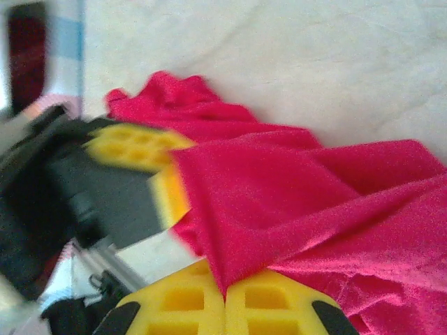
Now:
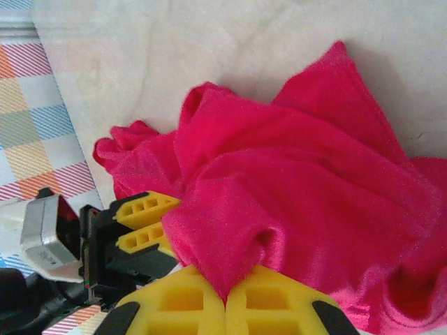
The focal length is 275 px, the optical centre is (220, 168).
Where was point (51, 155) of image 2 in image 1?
hidden
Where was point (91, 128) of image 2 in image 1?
[110, 63]
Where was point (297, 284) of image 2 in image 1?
on the gripper
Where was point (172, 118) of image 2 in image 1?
[255, 90]
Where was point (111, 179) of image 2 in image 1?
hidden
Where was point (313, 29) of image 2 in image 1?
out of view
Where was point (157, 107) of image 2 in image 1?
[238, 69]
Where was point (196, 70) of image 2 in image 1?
[334, 45]
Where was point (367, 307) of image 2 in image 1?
out of view
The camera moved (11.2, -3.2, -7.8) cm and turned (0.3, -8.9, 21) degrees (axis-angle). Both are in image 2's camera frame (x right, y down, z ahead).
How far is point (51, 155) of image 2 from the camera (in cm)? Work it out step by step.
Match in image 1: hidden, so can't triangulate
Depth ≈ 75.8 cm
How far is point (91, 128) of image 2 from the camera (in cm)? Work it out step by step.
Match in image 1: (110, 63)
Lens distortion: small
Without the rotation = (110, 63) rotated by (-0.3, 8.9, -21) degrees = (129, 107)
Shift in x = 129 - 91 = 38 px
Pixels from centre = 129 - 220 = -91 px
Depth = (focal length × move right - pixels from centre × move ahead) / shift = (275 × 11.2 - (-91) × (-7.8)) / 38 = (3080 - 709.8) / 38 = 2370.2 / 38 = 62.4 cm
